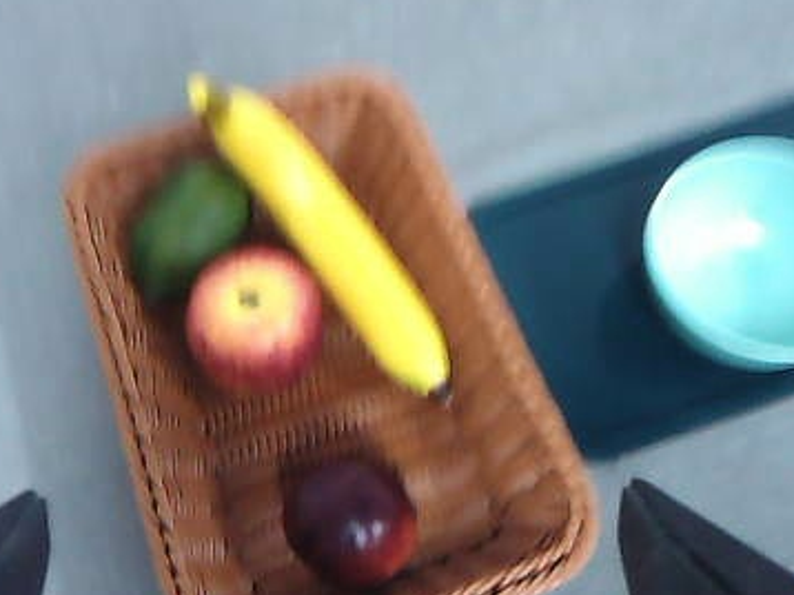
Operator: Using screen coordinates where y increases downward, is the dy needed to move a cursor from the apple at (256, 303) to the banana negative or positive?
Robot: Negative
Operator: If a pan meant to centre the apple went the right way but far too far, which edge of the view would the apple drift toward, left or right?
Robot: Right
Operator: If you stood beside the camera facing the same way as the lens, which side is the apple on, right or left?
Robot: Left
Operator: Rotate this image 180 degrees: would the apple then appear higher than the banana?
Robot: Yes
